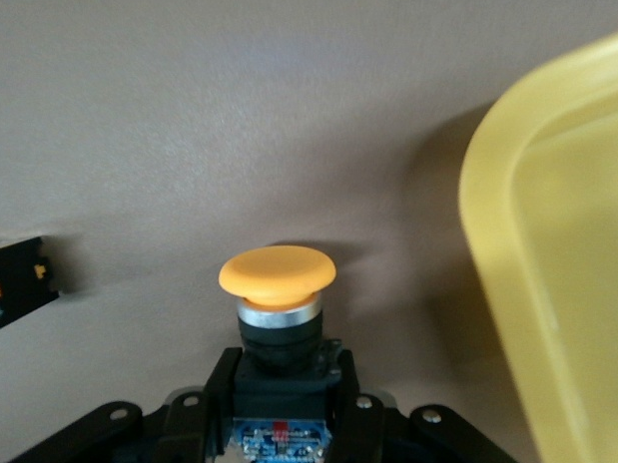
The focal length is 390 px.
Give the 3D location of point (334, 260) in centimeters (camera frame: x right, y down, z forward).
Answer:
(1.1, 1.2, 15.8)

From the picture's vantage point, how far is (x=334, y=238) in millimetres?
156

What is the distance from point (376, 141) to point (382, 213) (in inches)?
1.09

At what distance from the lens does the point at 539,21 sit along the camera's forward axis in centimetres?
13.1

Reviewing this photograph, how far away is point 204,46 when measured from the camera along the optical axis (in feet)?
0.485

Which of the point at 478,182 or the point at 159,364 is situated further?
the point at 159,364

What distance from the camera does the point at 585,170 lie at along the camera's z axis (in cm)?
13.8

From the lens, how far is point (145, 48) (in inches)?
5.95

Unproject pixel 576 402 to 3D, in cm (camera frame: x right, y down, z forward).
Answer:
(11.1, 7.1, 15.7)

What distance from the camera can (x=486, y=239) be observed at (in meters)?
0.116

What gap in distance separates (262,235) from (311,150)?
0.133 feet

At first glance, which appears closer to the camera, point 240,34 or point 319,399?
point 319,399

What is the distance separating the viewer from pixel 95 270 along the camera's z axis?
0.574 ft

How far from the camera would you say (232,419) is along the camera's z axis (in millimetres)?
131

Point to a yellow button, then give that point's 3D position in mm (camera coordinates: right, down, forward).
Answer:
(279, 280), at (-10, 16, 124)

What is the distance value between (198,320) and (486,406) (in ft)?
0.426

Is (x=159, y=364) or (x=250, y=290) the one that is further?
(x=159, y=364)

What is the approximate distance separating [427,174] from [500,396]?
3.89 inches
